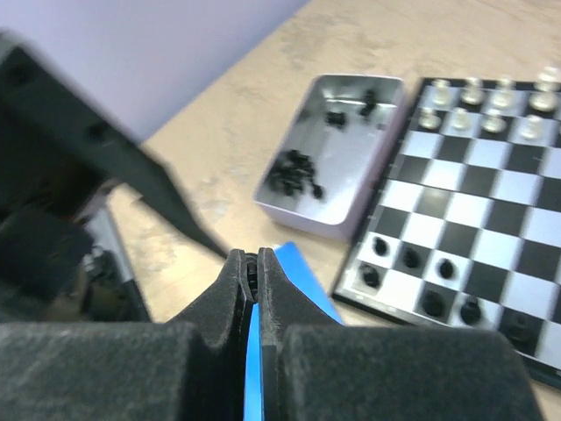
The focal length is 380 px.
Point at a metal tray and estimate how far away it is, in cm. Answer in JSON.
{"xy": [346, 149], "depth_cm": 46.7}
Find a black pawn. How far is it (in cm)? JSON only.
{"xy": [379, 245], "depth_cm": 37.6}
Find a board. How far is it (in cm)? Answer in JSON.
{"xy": [496, 203], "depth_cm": 34.8}
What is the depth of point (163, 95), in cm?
64.5
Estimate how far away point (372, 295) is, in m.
0.361
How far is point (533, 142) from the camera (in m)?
0.358
